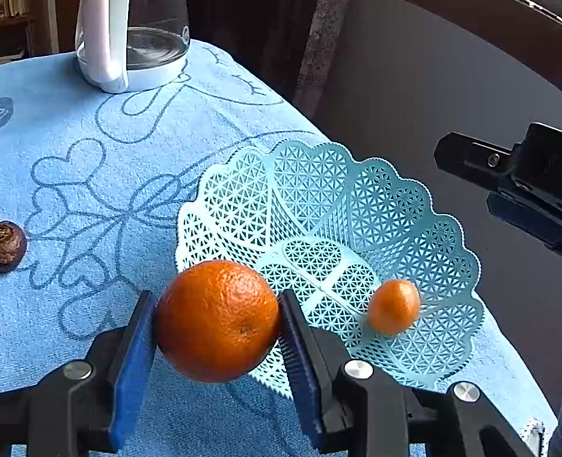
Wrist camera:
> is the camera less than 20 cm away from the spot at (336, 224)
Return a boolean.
false
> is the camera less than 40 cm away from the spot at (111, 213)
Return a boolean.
true
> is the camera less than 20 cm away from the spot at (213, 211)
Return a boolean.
false
